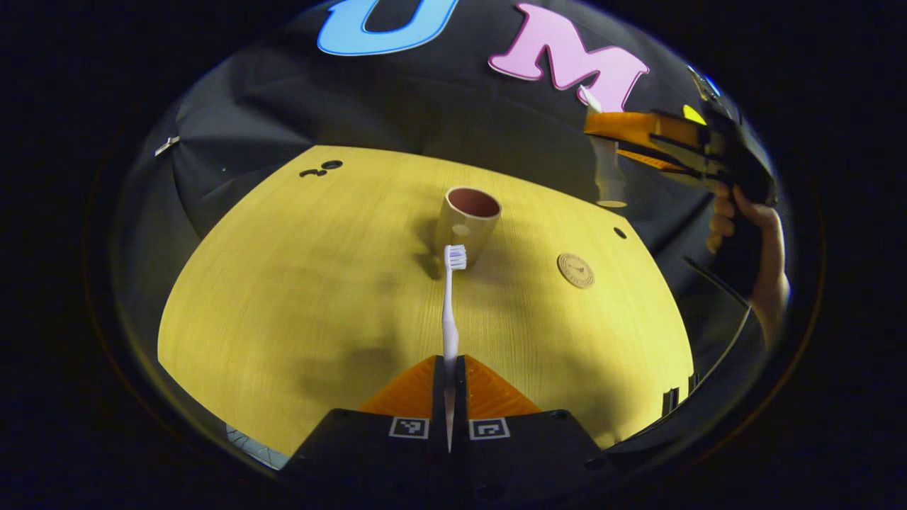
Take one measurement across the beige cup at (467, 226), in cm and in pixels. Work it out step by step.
Real span ≈ 6.8 cm
Opposite edges: (438, 217), (490, 233)
Apparent span = sqrt((490 - 438)^2 + (233 - 217)^2) = 54 px
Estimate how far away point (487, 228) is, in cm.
27.5
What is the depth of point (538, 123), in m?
0.417
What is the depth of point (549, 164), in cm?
52.5
